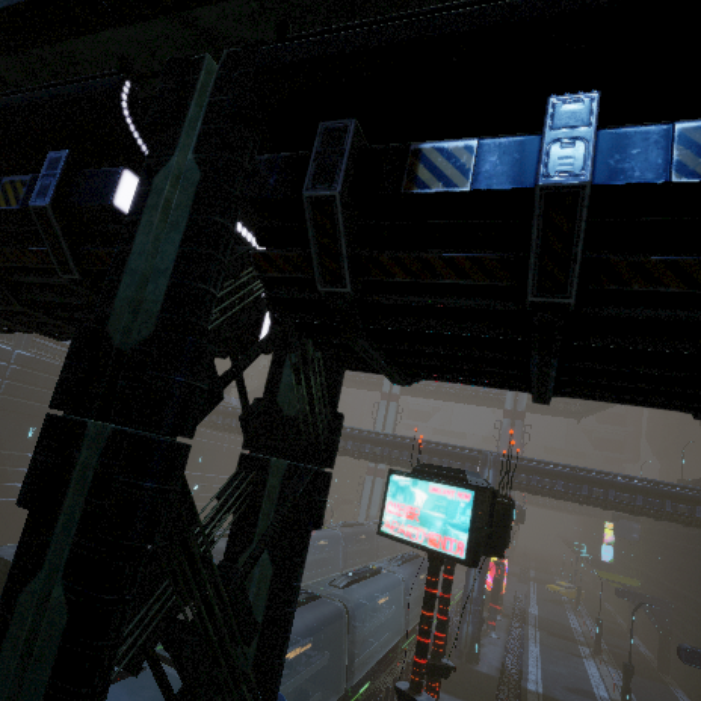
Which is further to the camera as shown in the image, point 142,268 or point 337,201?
point 142,268

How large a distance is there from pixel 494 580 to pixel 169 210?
127ft

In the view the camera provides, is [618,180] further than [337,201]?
No

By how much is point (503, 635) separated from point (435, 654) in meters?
28.7

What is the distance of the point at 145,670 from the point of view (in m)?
8.52

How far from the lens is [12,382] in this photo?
2821 centimetres

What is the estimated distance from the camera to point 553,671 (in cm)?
3002

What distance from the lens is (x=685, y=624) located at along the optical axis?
3338 cm

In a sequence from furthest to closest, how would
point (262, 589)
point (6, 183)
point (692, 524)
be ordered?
point (692, 524) > point (262, 589) > point (6, 183)

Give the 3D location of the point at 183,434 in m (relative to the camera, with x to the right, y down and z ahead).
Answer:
(-1.07, 0.54, 3.01)

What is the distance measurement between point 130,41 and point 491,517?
29.8 ft

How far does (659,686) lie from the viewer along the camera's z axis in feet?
105

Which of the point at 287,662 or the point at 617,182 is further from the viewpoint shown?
the point at 287,662

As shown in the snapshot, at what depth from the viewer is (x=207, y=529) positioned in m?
4.76

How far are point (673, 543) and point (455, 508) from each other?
3782 centimetres

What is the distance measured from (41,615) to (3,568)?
1313 cm

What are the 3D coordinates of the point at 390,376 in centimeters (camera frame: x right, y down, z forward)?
(37, 26, 475)

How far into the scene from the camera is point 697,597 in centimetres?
3282

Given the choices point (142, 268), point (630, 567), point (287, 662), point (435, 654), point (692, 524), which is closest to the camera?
point (142, 268)

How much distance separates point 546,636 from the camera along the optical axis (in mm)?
38152

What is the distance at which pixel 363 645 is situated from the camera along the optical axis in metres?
20.4

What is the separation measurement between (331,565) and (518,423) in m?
28.0

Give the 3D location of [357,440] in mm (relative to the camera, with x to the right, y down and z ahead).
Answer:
(359, 6351, 33936)
